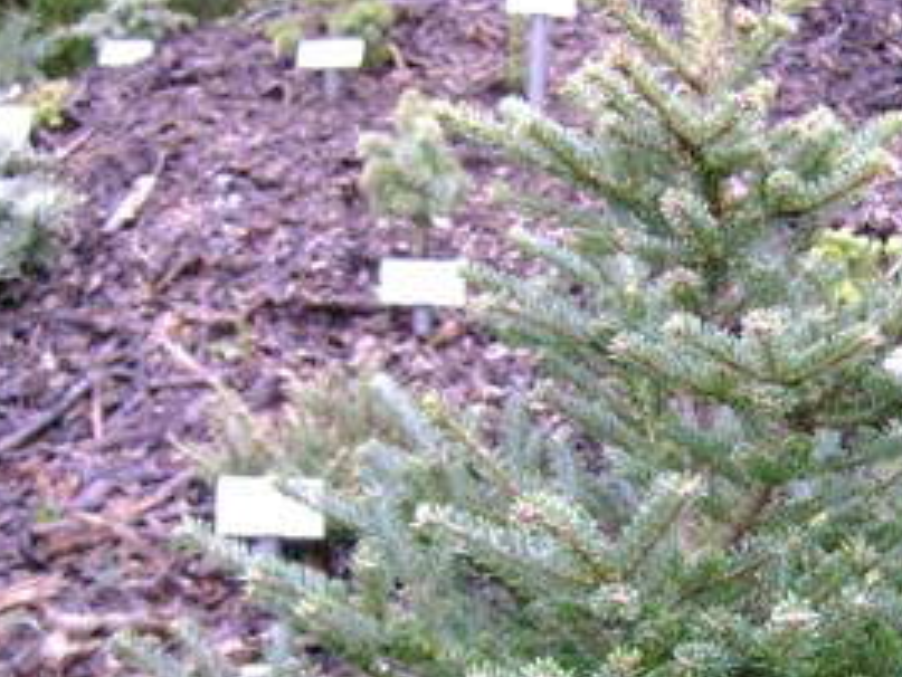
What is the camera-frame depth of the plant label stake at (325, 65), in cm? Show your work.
Edge pixels: (294, 61), (364, 61)
Physical span parallel to the image plane ≈ 19.0 cm
Apparent span = 364 − 294 = 70 px
Focal length ≈ 1920 px
Distance = focal length × physical span / apparent span = 1920 × 19.0 / 70 = 521.1 cm
